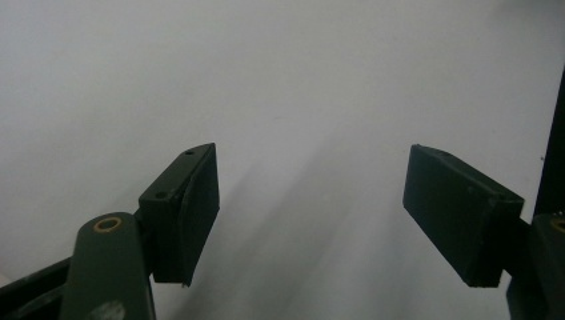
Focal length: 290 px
Operator: Which one's further back, the surface at (x=359, y=296) or the surface at (x=100, y=236)? Answer in JSON.
Robot: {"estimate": "surface at (x=359, y=296)"}
Operator: Which one's further back, the surface at (x=32, y=255) or the surface at (x=205, y=55)? Answer in JSON.
Robot: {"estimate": "surface at (x=205, y=55)"}
Operator: Which one's further back, the surface at (x=416, y=148) or the surface at (x=107, y=27)? Answer in JSON.
Robot: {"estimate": "surface at (x=107, y=27)"}
